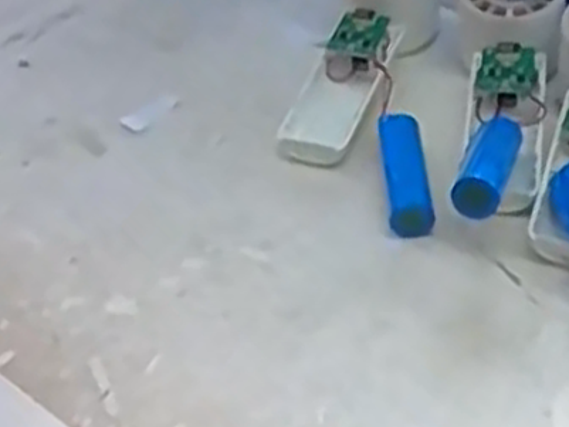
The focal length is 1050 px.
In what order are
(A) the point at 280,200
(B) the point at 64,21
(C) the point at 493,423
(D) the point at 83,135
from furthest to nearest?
(B) the point at 64,21
(D) the point at 83,135
(A) the point at 280,200
(C) the point at 493,423

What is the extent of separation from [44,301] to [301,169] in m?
0.14

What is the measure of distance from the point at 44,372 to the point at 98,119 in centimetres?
17.5

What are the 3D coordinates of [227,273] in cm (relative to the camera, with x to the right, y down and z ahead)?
(-2.6, 2.7, 48.8)

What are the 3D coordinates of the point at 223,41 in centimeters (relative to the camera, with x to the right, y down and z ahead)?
(-3.6, -10.1, 62.2)

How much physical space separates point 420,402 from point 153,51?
0.972 feet

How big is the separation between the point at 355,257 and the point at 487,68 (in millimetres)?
126

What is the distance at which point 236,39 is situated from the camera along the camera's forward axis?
24.50 inches

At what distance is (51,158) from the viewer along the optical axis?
0.57 metres

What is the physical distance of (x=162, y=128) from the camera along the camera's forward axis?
0.57 metres

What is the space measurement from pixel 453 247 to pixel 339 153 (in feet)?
0.28

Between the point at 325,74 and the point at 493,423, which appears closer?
the point at 493,423

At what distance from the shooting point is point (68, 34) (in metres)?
0.65

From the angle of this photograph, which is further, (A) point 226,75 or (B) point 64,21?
(B) point 64,21

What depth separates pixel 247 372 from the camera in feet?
1.44

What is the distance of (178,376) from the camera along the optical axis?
446 millimetres

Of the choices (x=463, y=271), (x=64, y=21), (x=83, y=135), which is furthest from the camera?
(x=64, y=21)

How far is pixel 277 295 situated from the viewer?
1.551 feet

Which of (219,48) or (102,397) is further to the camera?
(219,48)

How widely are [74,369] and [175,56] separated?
9.02 inches

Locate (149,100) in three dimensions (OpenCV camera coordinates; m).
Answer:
(-0.074, -0.063, 0.589)

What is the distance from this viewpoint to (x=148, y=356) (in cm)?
45.8

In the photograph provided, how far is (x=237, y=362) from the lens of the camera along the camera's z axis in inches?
17.48
